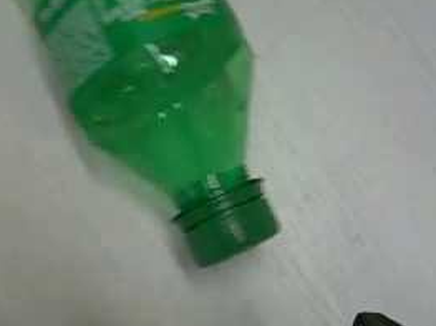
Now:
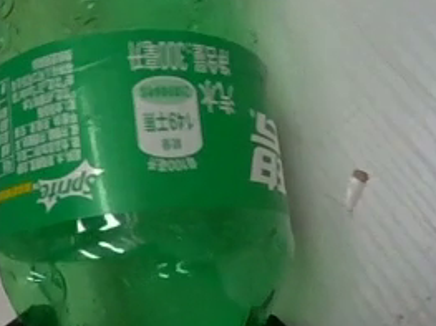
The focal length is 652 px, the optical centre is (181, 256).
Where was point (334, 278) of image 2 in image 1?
hidden
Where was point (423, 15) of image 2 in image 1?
out of view
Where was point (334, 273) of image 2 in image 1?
hidden
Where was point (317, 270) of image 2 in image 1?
hidden
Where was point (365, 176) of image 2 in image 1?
out of view
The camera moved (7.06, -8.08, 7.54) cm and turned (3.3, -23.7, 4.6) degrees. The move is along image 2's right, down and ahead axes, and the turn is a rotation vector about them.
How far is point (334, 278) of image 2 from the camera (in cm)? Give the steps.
Match in image 1: hidden, so can't triangulate
Depth by eye ~ 14.6 cm
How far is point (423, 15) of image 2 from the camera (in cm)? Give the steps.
Match in image 1: out of view, so can't triangulate
Depth by eye ~ 14.2 cm
